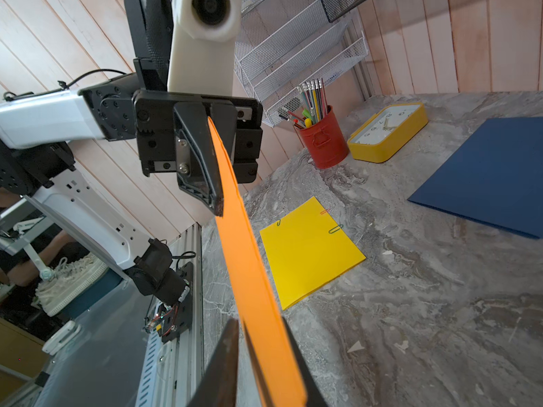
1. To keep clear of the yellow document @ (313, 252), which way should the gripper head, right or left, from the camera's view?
Left.
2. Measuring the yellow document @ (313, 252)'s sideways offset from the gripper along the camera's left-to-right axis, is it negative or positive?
Positive.
